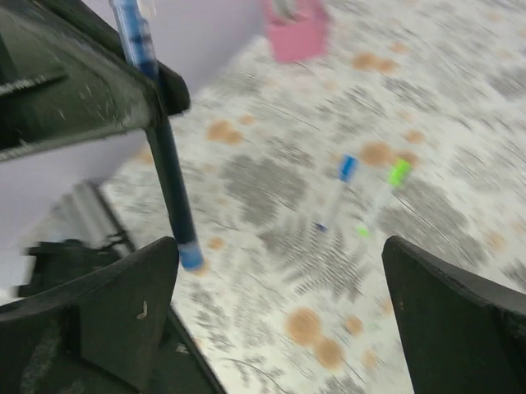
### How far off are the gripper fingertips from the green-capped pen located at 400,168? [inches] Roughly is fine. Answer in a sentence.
It's 13 in.

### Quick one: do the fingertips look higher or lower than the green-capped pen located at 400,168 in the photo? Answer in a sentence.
In the photo, the fingertips appear lower than the green-capped pen located at 400,168.

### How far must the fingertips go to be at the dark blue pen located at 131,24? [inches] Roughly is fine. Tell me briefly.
Estimated at 4 in.

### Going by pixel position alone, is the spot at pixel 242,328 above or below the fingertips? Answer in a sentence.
In the photo, the spot at pixel 242,328 is below the fingertips.

